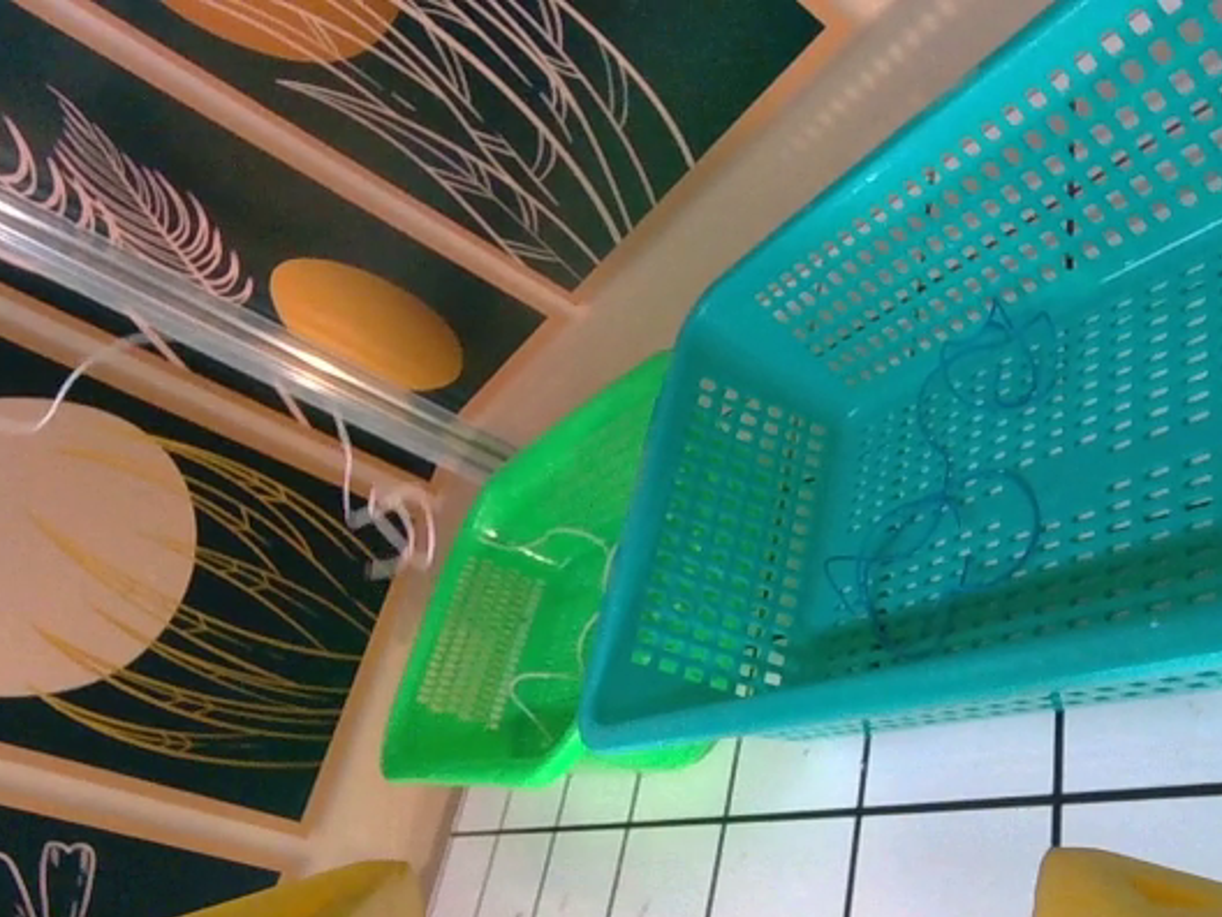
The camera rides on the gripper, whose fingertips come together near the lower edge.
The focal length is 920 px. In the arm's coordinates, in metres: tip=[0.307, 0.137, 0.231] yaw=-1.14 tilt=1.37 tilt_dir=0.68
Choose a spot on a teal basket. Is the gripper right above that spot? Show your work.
Teal basket: at (725, 626)
Where the gripper would land: right of the picture
Gap right in the picture ≈ -0.194 m
Gap up in the picture ≈ 0.261 m
Picture right, in the arm's axes = (cos(yaw), sin(yaw)) = (cos(-1.14), sin(-1.14)) = (0.418, -0.909)
Picture up, in the arm's axes = (-sin(yaw), cos(yaw)) = (0.909, 0.418)
Move = gap right × picture right + gap up × picture up = -0.194 × (0.418, -0.909) + 0.261 × (0.909, 0.418) = (0.156, 0.285) m
Goal = tip + move = (0.307, 0.137) + (0.156, 0.285) = (0.463, 0.422) m
Length of the move = √(0.156² + 0.285²) = 0.325 m
Lined up (within 0.02 m)? 0.325 ≥ 0.02, so no
